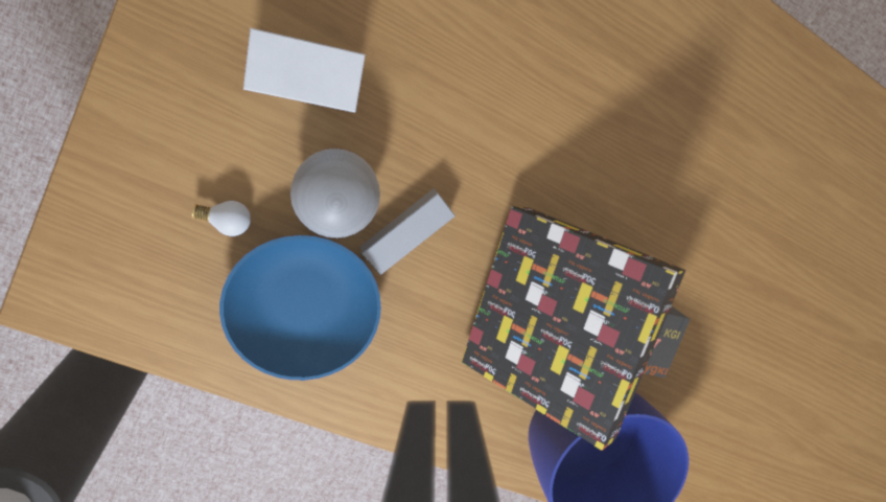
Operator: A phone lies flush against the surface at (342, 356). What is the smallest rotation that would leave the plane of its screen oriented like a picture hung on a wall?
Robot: Approximately 32 deg.
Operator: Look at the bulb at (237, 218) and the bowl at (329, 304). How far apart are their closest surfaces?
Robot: Approximately 17 mm.
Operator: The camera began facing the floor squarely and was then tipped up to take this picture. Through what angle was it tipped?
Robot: Approximately 21 deg.
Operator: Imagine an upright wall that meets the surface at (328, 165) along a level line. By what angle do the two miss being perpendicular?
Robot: Approximately 51 deg.
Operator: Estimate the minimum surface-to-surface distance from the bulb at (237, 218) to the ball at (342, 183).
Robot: Approximately 39 mm.
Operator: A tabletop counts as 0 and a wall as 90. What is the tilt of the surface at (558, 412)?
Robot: Approximately 50 deg.
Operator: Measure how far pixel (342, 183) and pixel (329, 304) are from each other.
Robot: Approximately 132 mm.
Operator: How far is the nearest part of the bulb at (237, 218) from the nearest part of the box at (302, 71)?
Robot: Approximately 87 mm.
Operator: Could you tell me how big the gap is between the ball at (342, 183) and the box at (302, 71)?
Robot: Approximately 30 mm.
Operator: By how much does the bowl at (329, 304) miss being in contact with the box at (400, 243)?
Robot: Approximately 5 mm.
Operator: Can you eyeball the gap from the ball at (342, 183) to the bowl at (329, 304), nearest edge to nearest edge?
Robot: Approximately 5 mm.
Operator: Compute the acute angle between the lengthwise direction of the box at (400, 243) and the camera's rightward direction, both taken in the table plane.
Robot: Approximately 37 deg.
